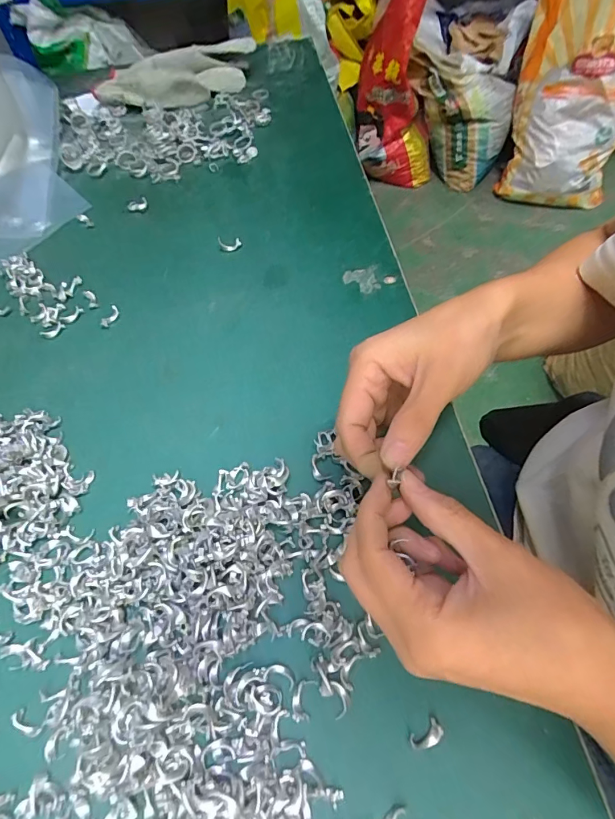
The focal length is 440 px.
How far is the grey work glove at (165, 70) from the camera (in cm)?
55.3
